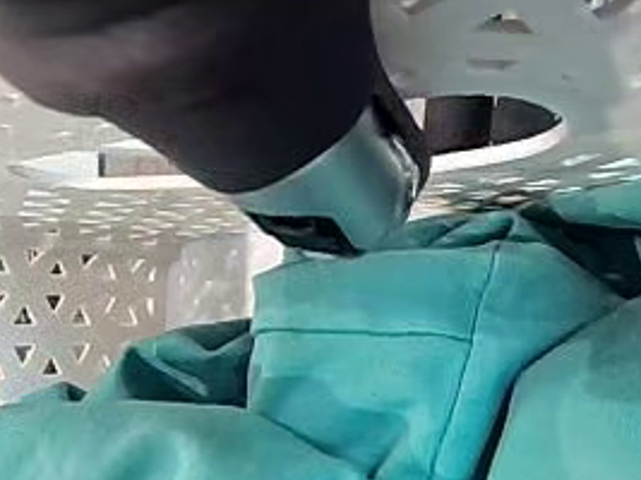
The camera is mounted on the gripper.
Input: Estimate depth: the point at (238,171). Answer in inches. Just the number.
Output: 2.7
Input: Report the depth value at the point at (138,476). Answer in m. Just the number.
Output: 0.128
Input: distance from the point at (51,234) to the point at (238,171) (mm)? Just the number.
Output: 187
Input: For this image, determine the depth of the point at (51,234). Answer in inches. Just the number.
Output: 9.4
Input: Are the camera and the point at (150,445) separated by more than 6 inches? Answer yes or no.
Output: no
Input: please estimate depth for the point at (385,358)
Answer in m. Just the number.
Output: 0.131
